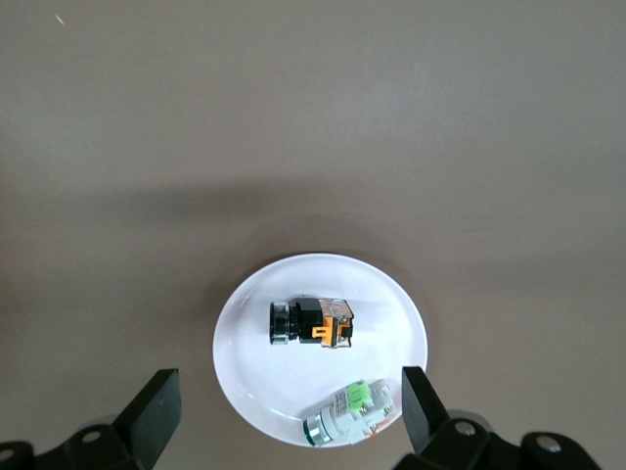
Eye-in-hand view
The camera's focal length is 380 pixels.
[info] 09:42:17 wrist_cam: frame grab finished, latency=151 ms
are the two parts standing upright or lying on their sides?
lying on their sides
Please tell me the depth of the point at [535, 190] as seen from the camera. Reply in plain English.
I'd estimate 31.0 centimeters.
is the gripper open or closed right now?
it's open
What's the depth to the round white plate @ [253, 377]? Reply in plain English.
Looks like 34.7 centimeters.
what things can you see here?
a round white plate, a black and orange part with a clear end, a white and green part, and two black gripper fingers.
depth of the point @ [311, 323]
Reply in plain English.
It's roughly 29.6 centimeters from the lens.
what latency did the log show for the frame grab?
the log shows a latency of 151 ms.
